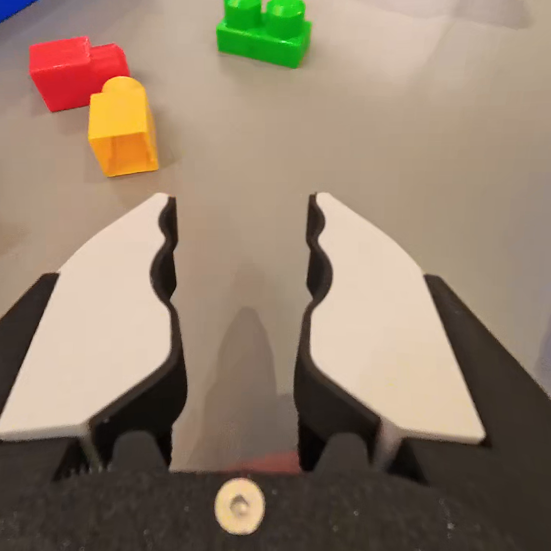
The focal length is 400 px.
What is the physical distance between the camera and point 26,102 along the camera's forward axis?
254mm

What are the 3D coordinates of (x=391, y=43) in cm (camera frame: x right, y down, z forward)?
(8.8, -17.9, 29.5)

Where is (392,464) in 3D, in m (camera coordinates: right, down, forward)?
(0.018, 0.029, 0.070)

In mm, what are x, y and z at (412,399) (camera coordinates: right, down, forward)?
(22, 19, 71)

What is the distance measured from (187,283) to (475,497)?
158mm

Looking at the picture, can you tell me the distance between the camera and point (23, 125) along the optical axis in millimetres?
243

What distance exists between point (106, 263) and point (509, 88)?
298 mm

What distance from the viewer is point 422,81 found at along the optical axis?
0.903 feet

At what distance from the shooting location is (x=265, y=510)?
5.3 centimetres

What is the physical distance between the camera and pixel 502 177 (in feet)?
0.778

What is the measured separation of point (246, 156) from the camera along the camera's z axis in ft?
0.781

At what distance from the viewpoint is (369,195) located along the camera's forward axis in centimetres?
22.8

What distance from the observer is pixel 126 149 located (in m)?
0.212

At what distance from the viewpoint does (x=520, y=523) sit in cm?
5.8
